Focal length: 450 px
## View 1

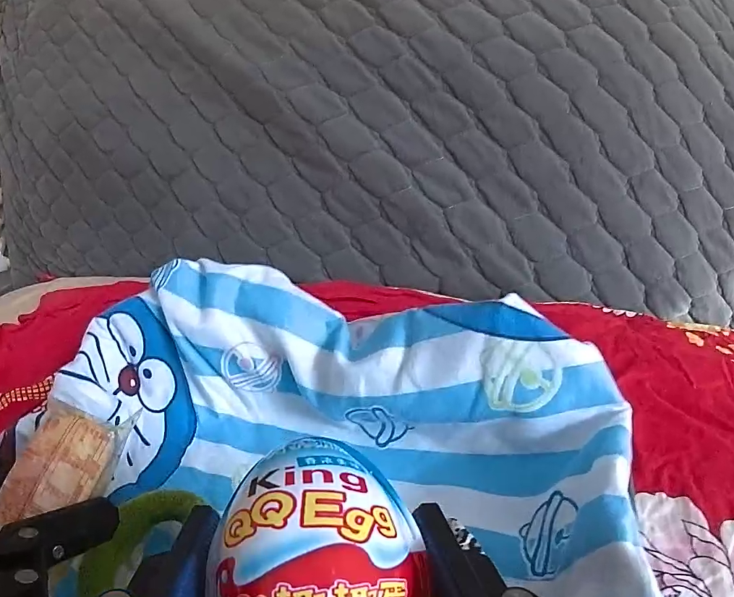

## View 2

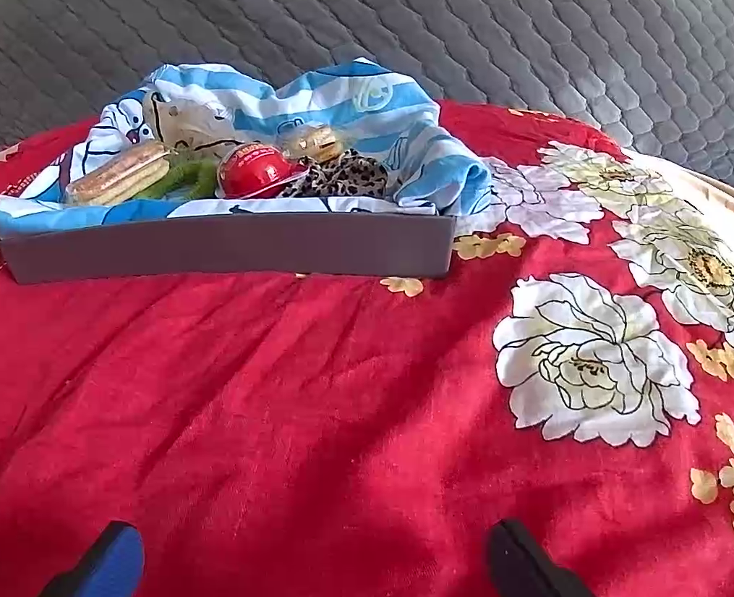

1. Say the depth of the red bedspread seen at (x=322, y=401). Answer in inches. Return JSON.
{"result_in": 6.5}
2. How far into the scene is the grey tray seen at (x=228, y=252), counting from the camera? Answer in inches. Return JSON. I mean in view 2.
{"result_in": 9.3}
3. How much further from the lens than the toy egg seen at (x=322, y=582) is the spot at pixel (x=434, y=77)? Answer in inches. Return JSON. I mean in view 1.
{"result_in": 14.1}
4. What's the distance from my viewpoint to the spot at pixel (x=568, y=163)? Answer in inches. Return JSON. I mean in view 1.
{"result_in": 16.5}
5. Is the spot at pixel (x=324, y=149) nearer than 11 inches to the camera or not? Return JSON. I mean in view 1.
{"result": false}
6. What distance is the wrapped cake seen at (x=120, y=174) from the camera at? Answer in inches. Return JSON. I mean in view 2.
{"result_in": 10.8}
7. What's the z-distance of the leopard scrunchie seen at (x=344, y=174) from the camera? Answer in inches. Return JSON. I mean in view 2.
{"result_in": 10.8}
